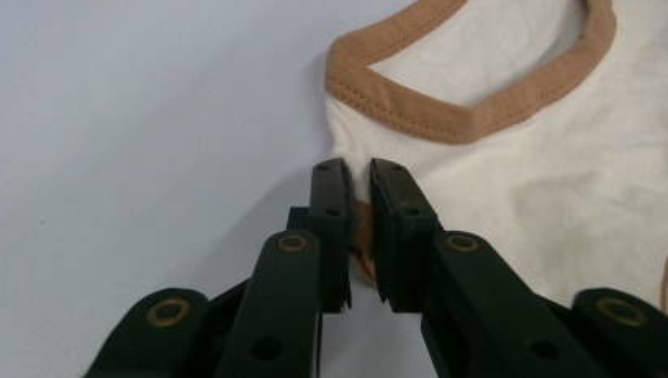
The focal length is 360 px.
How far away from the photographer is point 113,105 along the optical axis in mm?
114

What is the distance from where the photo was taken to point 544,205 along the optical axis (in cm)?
10.8

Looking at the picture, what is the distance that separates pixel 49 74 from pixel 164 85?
3.7 centimetres

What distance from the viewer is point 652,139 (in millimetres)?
118

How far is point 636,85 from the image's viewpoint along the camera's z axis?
124mm

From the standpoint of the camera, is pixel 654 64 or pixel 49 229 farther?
pixel 654 64

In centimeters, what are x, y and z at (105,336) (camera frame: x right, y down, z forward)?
(-6.6, 4.3, 10.1)

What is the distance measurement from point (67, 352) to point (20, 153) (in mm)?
62

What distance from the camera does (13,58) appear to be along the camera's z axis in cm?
11.4

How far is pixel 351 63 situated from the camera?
0.106 m

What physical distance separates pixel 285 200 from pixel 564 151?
0.090m

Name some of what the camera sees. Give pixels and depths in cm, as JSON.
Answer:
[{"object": "cream baby bodysuit", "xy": [508, 149], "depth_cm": 11.1}]

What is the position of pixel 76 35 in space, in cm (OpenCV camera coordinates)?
(-8.6, -5.2, 11.7)

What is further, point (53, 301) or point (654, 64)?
point (654, 64)

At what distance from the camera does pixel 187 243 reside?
10.8 cm

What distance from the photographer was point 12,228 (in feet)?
0.341

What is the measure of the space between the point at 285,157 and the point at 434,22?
0.068 meters
